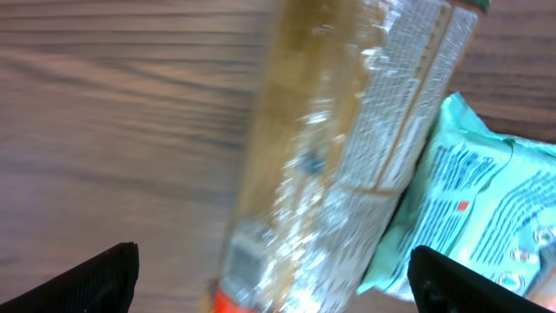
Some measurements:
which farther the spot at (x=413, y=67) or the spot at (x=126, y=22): The spot at (x=126, y=22)
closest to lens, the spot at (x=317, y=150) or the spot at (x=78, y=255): The spot at (x=317, y=150)
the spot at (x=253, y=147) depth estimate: 15 cm
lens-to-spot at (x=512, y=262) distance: 15 cm
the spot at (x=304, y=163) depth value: 13 cm
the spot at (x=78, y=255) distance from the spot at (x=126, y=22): 18 cm
